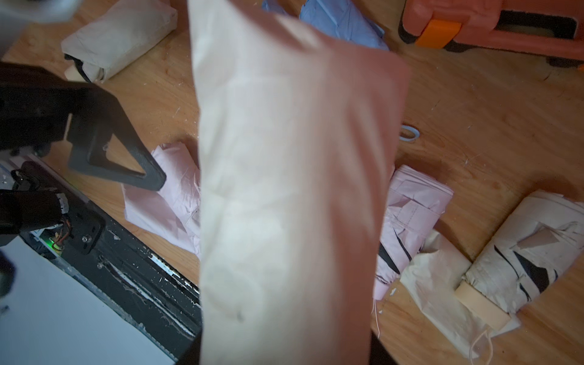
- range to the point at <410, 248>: 24 cm
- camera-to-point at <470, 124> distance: 27 cm
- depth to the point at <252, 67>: 5 cm
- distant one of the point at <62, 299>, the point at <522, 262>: the point at <62, 299>
